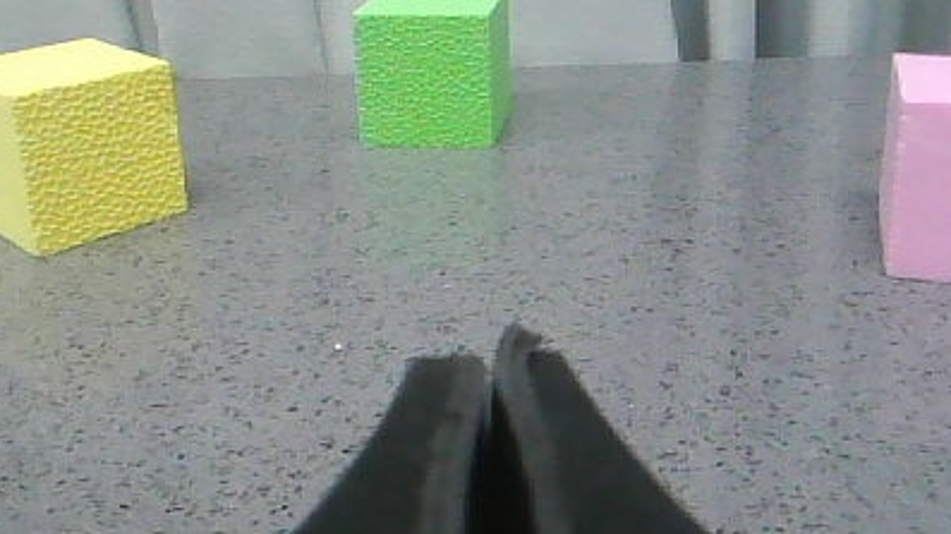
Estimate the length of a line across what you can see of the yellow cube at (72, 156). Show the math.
Physical size ≈ 7.7 cm
Edges: (51, 47), (88, 240)
Size in pixels = √((88 − 51)² + (240 − 47)²) = 197 px
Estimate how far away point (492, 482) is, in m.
0.110
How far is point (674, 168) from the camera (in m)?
0.481
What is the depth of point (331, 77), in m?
0.637
